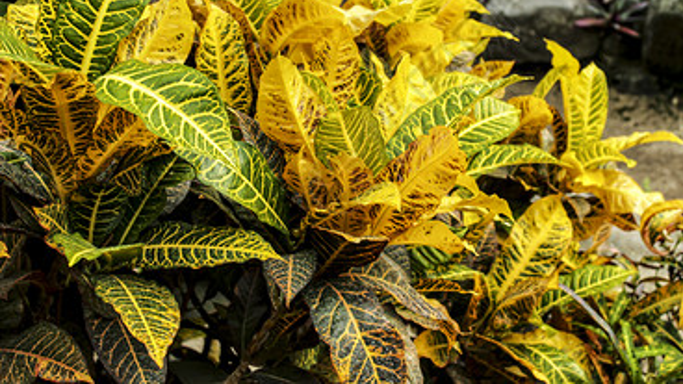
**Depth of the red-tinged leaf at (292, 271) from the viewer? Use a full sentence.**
Seen from the camera, the red-tinged leaf at (292, 271) lies at a depth of 1.25 meters.

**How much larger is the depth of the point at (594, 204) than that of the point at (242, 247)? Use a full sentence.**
The front-to-back separation from the point at (242, 247) back to the point at (594, 204) is 0.46 meters.

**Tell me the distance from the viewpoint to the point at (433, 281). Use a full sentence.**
The range from the camera to the point at (433, 281) is 1.42 meters.

